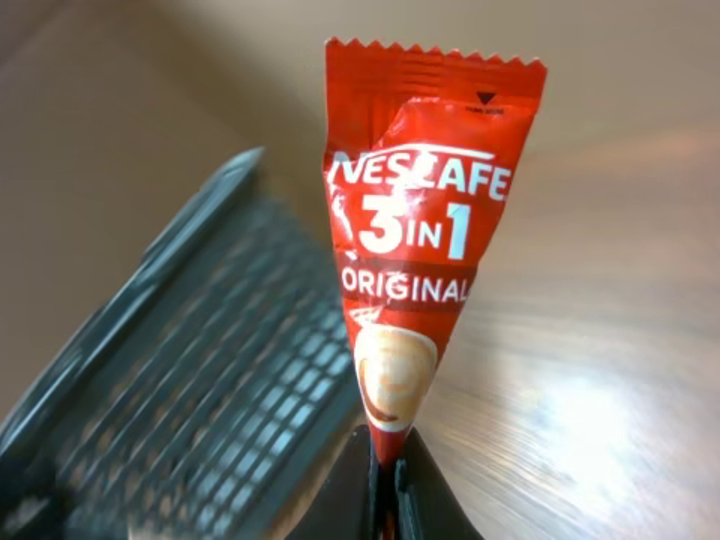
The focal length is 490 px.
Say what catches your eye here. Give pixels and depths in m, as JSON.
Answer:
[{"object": "sachet", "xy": [414, 257], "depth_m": 0.075}]

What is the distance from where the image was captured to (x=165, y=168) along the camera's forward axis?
909 millimetres

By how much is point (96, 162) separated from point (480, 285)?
0.697 metres

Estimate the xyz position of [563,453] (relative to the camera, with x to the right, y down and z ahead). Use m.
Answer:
(0.149, 0.135, 0.348)

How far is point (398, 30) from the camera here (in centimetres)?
60.9

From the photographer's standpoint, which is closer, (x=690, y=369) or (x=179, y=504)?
(x=690, y=369)

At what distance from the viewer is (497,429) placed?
0.406 metres

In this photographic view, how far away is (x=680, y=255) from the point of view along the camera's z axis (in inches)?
14.91

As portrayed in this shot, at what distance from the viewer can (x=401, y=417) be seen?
0.253ft

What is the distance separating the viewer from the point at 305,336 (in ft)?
1.766

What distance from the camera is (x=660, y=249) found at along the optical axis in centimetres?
39.7

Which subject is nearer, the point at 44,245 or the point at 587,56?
the point at 587,56

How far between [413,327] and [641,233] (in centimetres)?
42.9

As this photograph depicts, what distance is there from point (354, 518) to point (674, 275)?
40.1 centimetres

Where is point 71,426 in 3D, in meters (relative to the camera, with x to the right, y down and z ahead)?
(-0.256, 0.140, 0.445)

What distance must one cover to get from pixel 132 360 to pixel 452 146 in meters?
0.458

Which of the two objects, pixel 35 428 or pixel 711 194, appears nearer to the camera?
pixel 711 194

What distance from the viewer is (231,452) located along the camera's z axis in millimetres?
519
